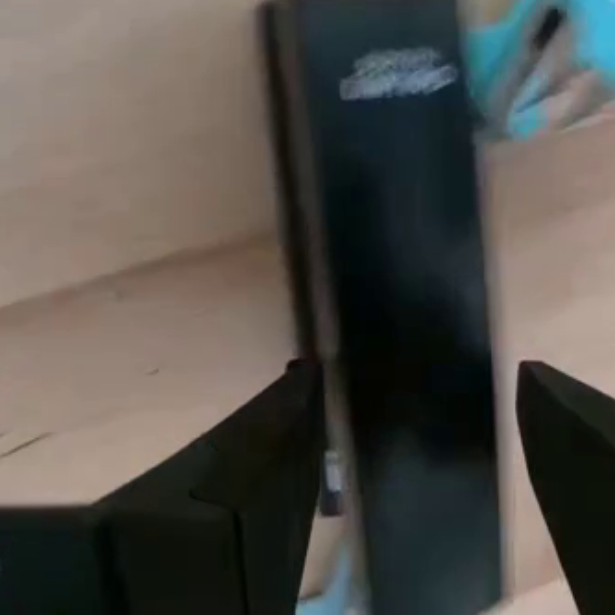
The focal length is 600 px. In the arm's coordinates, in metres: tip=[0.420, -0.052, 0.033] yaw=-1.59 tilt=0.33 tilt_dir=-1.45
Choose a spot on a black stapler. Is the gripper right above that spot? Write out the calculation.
Black stapler: at (394, 265)
Where the gripper would land: (425, 393)
Offset right in the image ≈ -0.006 m
Offset up in the image ≈ 0.026 m
Image right, in the arm's axes = (cos(yaw), sin(yaw)) = (cos(-1.59), sin(-1.59)) = (-0.019, -1.000)
Image up, in the arm's axes = (-sin(yaw), cos(yaw)) = (1.000, -0.019)
Move = offset right * image right + offset up * image up = -0.006 * (-0.019, -1.000) + 0.026 * (1.000, -0.019) = (0.026, 0.006) m
Goal = tip + move = (0.420, -0.052) + (0.026, 0.006) = (0.446, -0.046) m
Length of the move = sqrt(0.026^2 + 0.006^2) = 0.027 m
Lined up (within 0.02 m)? 0.027 >= 0.02, so no
